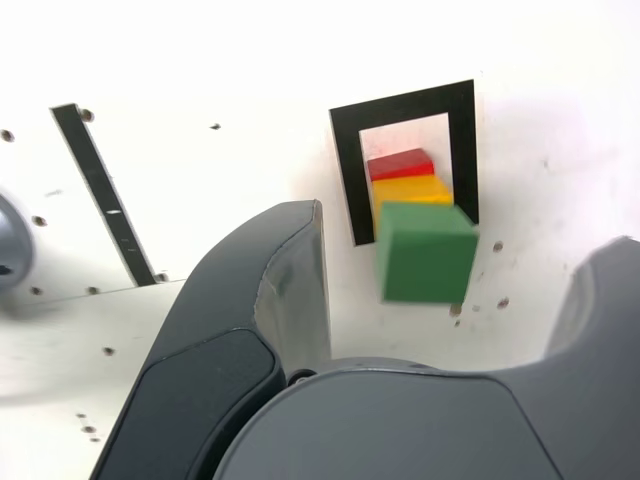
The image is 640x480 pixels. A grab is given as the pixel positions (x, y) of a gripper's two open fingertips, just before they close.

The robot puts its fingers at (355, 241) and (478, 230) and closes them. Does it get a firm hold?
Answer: Yes

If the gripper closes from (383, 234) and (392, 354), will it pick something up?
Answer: No

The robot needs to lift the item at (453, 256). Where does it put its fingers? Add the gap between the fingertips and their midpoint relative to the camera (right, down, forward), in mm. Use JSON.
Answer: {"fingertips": [[383, 307], [465, 176]], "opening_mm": 89, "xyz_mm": [58, 4, 218]}

